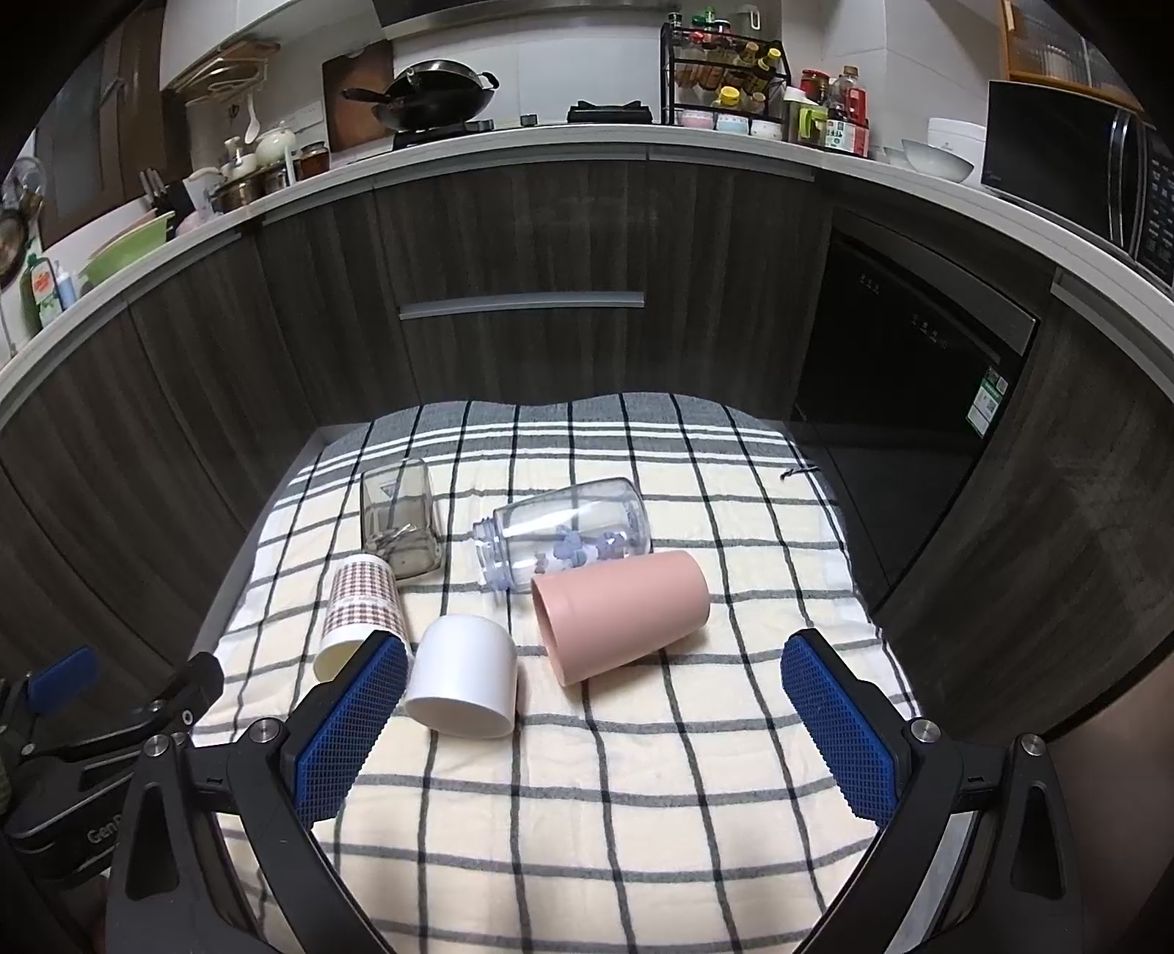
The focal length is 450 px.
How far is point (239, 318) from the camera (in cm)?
77.7
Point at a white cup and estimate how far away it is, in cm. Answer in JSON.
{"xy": [462, 687], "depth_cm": 22.5}
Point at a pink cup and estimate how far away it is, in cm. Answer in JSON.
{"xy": [605, 614], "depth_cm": 25.9}
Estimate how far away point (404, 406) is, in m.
1.14
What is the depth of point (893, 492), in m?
0.63
